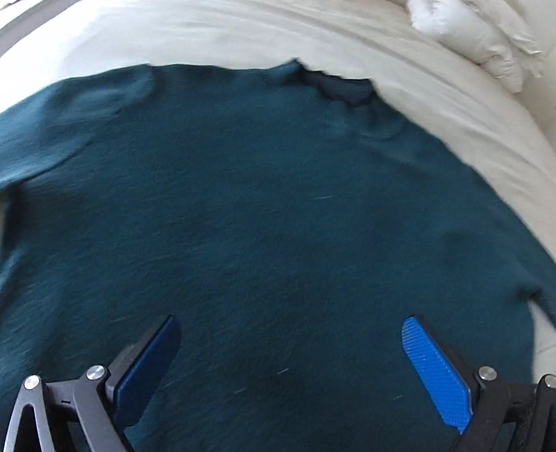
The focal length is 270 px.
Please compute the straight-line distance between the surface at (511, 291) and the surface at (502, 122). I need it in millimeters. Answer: 568 mm
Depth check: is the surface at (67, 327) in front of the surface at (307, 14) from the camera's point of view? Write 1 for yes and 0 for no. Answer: 1
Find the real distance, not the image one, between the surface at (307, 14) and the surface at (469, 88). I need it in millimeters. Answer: 456 mm
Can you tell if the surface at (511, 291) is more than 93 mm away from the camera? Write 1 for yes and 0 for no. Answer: 1
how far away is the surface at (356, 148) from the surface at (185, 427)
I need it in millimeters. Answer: 230 mm
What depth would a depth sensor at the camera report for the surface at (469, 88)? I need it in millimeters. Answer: 514 mm
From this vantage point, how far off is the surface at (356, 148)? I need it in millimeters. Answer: 215 mm
